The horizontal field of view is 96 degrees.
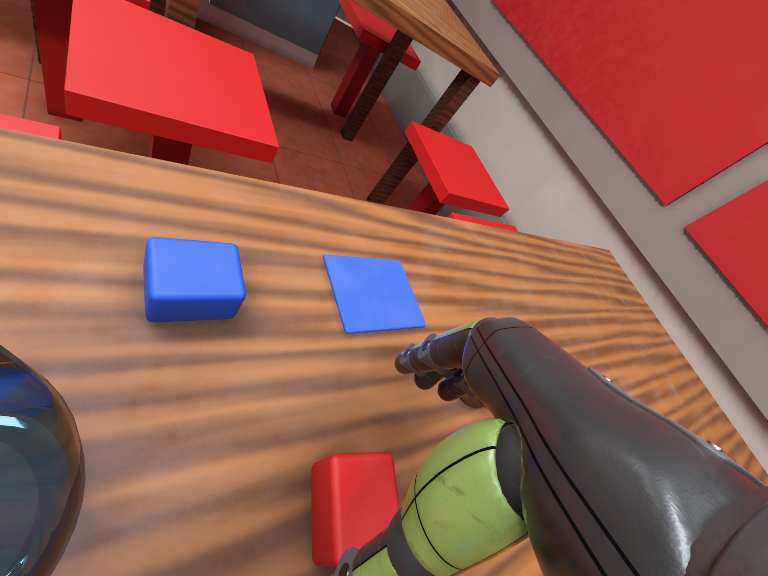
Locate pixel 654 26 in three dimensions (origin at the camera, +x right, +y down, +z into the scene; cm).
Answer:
(100.6, -97.2, 128.9)

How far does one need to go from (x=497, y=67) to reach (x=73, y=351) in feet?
7.339

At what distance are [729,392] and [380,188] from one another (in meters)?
1.524

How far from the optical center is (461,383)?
0.207m

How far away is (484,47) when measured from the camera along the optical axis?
1946 mm

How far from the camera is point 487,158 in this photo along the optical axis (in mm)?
1924

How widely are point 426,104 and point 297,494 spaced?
2431 mm

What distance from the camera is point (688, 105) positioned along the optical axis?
1.212 metres

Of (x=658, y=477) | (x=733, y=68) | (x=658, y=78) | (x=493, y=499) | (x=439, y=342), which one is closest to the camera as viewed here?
(x=658, y=477)

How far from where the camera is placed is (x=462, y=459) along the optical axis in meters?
0.091

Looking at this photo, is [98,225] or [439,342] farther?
[98,225]

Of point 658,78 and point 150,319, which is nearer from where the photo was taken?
point 150,319

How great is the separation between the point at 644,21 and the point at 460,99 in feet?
2.463

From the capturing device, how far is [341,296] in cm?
28.8

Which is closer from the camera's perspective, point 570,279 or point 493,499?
point 493,499

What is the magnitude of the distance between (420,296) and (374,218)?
3.95 inches

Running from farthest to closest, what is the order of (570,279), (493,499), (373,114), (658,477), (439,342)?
(373,114) → (570,279) → (439,342) → (493,499) → (658,477)

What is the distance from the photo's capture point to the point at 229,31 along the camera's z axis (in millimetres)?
1862

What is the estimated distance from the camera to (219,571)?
16.3 centimetres

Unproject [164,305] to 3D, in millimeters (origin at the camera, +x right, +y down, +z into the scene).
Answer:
(-120, 10, 190)

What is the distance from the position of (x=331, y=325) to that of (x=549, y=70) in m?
1.879

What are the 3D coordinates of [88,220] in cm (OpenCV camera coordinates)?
(-18.2, -4.2, 21.4)

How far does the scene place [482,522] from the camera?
0.279 feet
